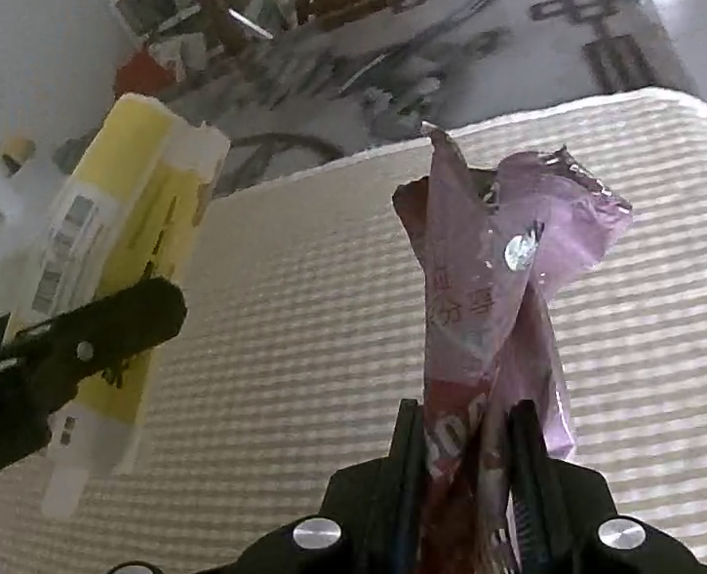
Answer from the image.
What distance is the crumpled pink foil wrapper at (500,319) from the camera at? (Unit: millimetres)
109 mm.
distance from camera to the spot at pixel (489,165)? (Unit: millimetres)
396 mm.
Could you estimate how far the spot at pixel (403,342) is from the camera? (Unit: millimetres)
340 mm.
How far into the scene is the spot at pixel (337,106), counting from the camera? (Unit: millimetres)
551 mm.
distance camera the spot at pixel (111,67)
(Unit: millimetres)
1127 mm.
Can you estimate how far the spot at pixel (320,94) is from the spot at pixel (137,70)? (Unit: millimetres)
732 mm.
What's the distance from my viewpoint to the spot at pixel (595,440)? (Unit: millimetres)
251 mm.
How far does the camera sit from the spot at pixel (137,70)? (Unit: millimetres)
1132 mm.
